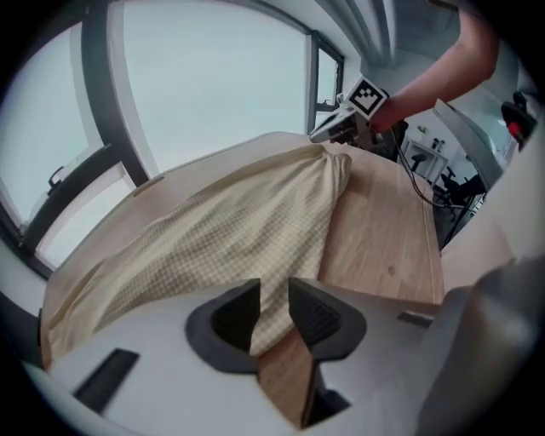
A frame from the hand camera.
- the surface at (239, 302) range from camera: 7.1 cm
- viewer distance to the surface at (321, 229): 16.8 cm
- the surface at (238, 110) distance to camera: 72.5 cm
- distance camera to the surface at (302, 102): 108.1 cm
